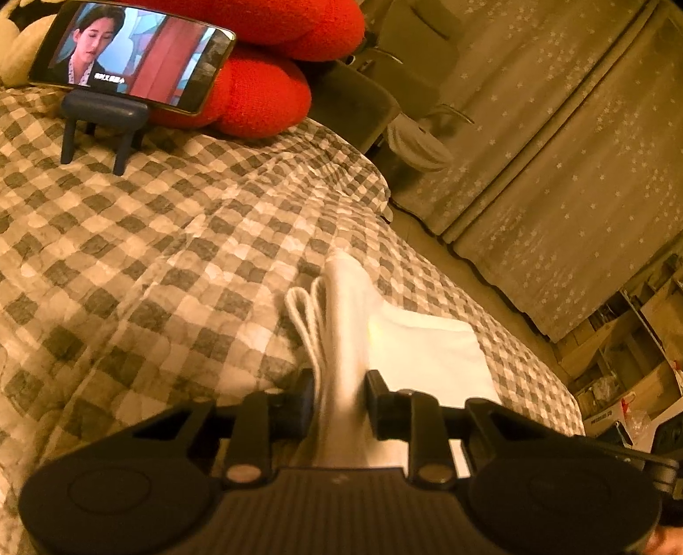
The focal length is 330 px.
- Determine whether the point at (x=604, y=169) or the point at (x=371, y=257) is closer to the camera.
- The point at (x=371, y=257) is in front.
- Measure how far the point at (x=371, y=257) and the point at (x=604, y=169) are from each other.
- Straight line: 1.9 meters.
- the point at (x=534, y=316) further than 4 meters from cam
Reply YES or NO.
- NO
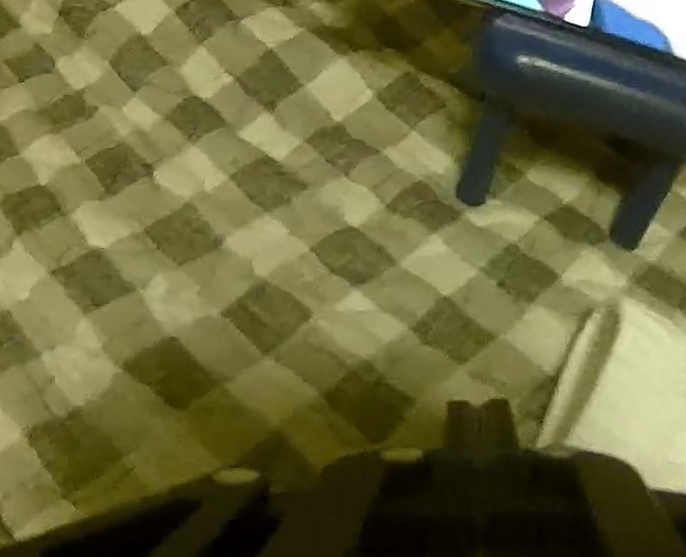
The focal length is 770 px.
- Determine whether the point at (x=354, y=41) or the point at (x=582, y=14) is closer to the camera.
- The point at (x=582, y=14) is in front.
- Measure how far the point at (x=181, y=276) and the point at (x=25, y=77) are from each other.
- Straight line: 0.1 meters.
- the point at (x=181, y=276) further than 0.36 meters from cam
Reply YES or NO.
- NO
